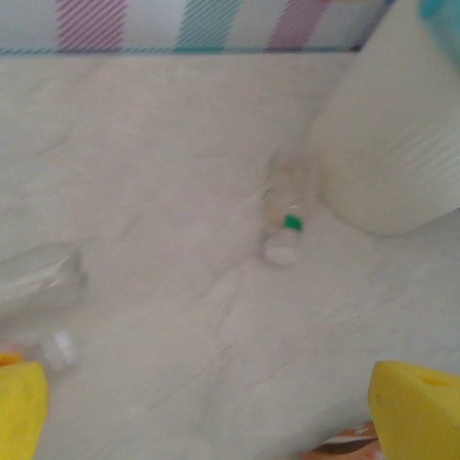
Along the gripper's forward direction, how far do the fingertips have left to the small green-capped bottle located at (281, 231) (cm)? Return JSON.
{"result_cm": 33}

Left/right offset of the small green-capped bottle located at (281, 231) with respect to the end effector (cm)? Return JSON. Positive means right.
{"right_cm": 9}

